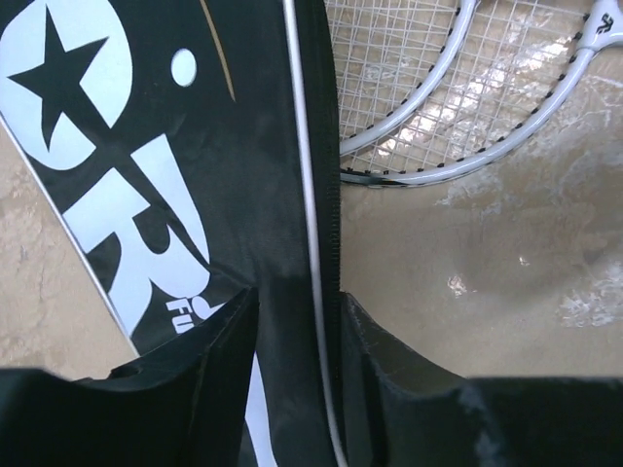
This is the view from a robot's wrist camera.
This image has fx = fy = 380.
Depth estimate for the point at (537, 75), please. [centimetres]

18 centimeters

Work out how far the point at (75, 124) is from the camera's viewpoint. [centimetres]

21 centimeters

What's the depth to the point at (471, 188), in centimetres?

20 centimeters

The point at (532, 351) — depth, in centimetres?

20 centimeters

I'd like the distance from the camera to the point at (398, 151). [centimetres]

20 centimeters

